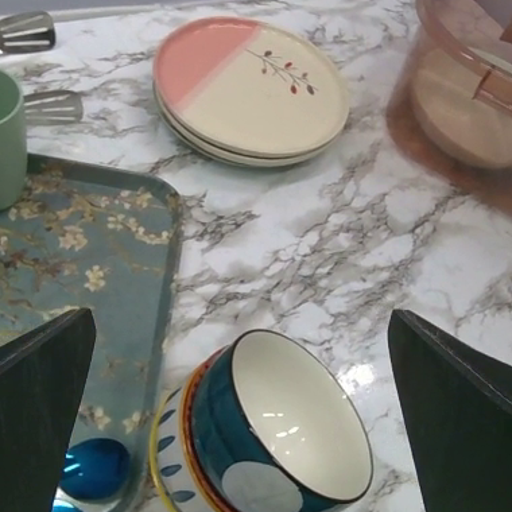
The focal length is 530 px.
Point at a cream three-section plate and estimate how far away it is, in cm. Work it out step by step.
Location: (245, 84)
Opposite edges: (158, 53), (343, 124)
Span in pixels = √((343 - 158)² + (124 - 53)²) = 198 px
Actual span ≈ 20.5 cm
Depth = focal length · actual span / span in pixels = 530 · 20.5 / 198 = 54.9 cm
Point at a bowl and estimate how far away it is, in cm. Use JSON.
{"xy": [280, 443], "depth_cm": 27.4}
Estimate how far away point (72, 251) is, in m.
0.450
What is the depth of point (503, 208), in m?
0.602
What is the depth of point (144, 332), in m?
0.428
